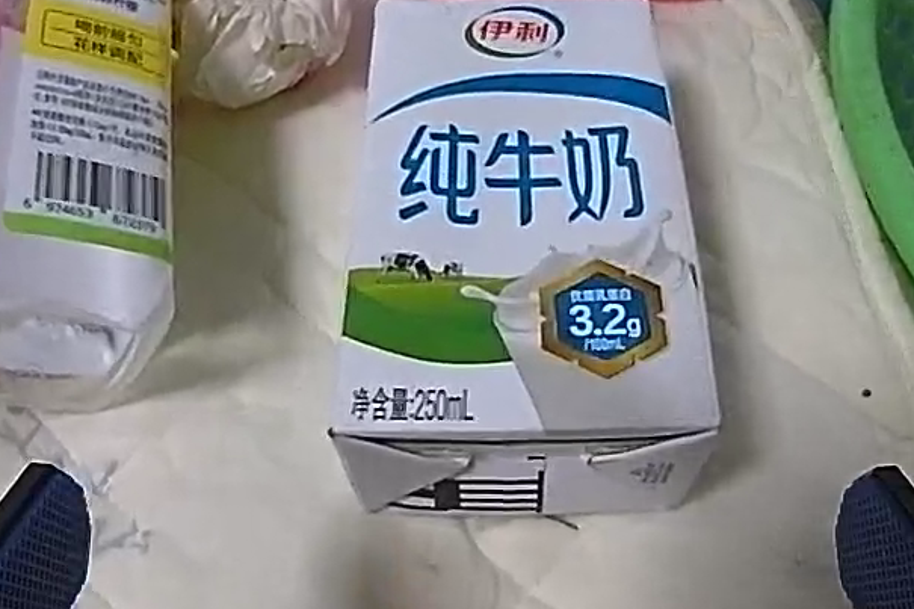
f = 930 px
Looking at this image, is the carton at <526, 358> too wide for a gripper whose fingers open to 1 inch?
(A) Yes (B) No
Answer: (A)
How should the carton at <526, 358> be displaced, using the camera's left/right, up/down and forward/back directions, so that it sits where the bottle at <64, 296> is?
(A) right by 3 inches, up by 0 inches, forward by 0 inches (B) left by 3 inches, up by 0 inches, forward by 0 inches
Answer: (B)
